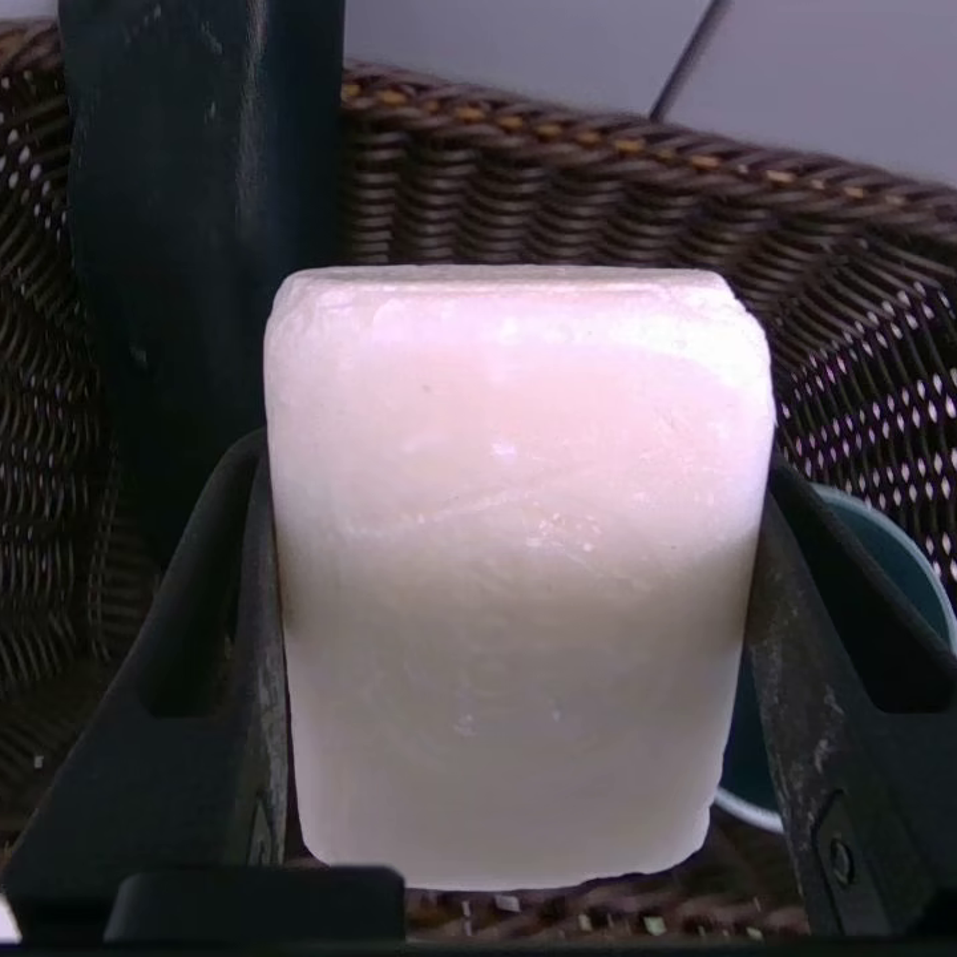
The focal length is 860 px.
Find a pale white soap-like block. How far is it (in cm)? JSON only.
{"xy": [523, 407], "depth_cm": 10.3}
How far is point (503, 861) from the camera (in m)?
0.12
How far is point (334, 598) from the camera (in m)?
0.11
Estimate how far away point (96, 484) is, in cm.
27.7
